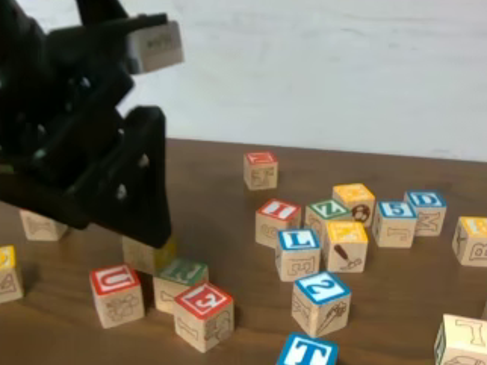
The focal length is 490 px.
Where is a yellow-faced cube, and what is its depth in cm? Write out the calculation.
Location: (477, 241)
Edge pixels: (479, 218), (479, 265)
Size in pixels = 265 - 218 = 47 px
Actual size ≈ 3.9 cm
Distance from the camera = focal length * actual size / size in pixels = 490 * 3.9 / 47 = 40.7 cm
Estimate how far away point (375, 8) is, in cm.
52.5
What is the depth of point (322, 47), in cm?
55.5
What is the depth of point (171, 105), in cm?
62.3
